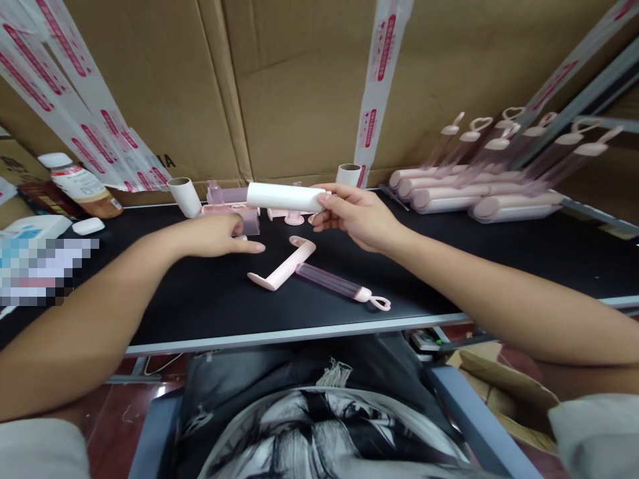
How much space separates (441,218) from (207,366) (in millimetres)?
604

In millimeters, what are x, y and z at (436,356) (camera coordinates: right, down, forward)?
(450, 617, 980)

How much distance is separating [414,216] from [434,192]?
6.4cm

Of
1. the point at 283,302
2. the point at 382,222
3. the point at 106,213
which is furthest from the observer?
the point at 106,213

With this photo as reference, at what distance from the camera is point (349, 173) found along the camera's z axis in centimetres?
43.0

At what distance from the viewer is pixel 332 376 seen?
0.396m

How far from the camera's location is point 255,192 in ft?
0.842

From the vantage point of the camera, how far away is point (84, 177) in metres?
0.298

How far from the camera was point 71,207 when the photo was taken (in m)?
0.345

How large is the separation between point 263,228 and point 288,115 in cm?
26.7

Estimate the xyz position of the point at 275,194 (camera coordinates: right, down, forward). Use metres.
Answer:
(-0.056, -0.077, 0.263)

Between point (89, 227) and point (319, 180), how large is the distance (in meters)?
0.495

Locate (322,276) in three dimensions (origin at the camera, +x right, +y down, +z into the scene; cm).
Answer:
(0.3, 6.7, 30.1)

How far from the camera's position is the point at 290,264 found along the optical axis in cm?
30.0

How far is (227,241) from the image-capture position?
248mm

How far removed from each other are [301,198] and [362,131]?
0.283m

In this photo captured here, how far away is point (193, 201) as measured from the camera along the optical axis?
14.48 inches

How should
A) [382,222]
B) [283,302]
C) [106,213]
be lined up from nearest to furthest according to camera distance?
1. [382,222]
2. [283,302]
3. [106,213]

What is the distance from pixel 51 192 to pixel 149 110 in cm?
30.7

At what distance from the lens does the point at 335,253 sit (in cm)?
37.9

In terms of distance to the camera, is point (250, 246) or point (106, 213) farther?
point (106, 213)
